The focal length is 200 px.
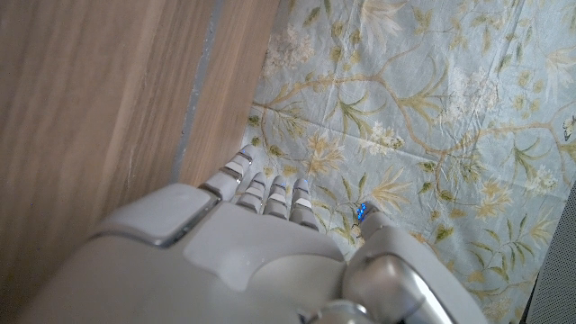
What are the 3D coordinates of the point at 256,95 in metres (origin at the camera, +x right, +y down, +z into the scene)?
(-0.083, -0.160, 0.475)

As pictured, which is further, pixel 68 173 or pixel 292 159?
pixel 292 159

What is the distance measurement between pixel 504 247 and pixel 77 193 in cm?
80.5

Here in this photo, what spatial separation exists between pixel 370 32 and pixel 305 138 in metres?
0.254

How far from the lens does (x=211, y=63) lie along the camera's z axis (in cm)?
23.8

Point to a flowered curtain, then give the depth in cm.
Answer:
(432,107), 45.2 cm

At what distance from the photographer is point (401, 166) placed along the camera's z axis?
480 millimetres

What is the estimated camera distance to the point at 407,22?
1.408ft

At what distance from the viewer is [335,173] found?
19.17 inches

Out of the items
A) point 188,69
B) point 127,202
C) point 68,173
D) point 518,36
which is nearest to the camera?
point 68,173

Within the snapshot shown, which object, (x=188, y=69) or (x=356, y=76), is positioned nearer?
(x=188, y=69)

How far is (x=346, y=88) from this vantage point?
0.457 m

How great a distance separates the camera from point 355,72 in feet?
1.483

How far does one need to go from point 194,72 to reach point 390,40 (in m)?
0.424

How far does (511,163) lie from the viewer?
482 millimetres

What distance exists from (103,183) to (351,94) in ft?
1.473

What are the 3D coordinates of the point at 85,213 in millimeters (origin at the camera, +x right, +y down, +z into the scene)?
(-133, 27, 129)

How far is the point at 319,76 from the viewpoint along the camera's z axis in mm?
457
